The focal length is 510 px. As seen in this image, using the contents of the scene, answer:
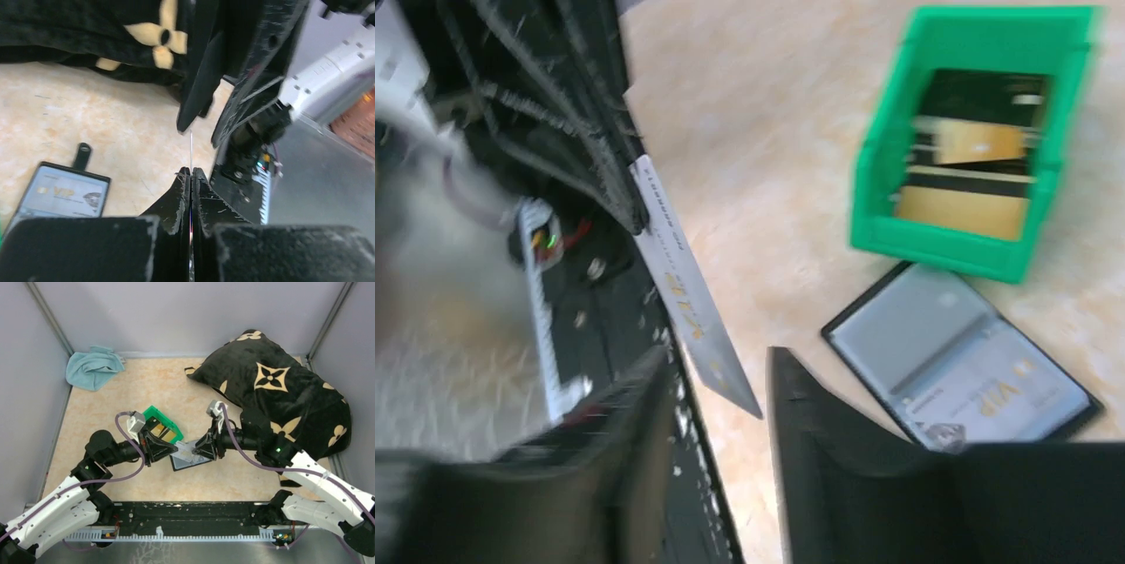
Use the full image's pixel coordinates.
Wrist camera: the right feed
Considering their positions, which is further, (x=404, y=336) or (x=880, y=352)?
(x=404, y=336)

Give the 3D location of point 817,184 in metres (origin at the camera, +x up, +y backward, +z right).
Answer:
(0.085, -0.444, 0.058)

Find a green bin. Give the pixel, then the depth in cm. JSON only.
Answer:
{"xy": [972, 241], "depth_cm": 33.5}

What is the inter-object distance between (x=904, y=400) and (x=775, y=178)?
0.225 metres

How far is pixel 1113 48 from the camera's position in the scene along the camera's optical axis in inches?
15.70

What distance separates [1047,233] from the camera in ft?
1.196

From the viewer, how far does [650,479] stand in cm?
10.6

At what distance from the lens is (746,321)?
41.9 cm

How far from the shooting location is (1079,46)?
324 mm

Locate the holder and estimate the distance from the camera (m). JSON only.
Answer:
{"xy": [961, 371], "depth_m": 0.339}

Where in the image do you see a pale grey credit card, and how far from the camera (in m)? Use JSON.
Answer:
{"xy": [679, 283], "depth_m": 0.161}

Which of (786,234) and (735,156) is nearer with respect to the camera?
(786,234)

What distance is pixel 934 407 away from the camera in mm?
337

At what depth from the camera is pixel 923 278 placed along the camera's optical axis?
0.371 meters

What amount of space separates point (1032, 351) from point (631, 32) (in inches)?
21.94

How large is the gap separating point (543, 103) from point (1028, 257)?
0.293 m

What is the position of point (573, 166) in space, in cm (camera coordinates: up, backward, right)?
(4.0, -17.3, -6.1)

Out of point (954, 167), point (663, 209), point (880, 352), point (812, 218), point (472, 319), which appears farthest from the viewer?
point (472, 319)

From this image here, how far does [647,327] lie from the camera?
17.60 inches

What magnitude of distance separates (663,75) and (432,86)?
0.415 metres
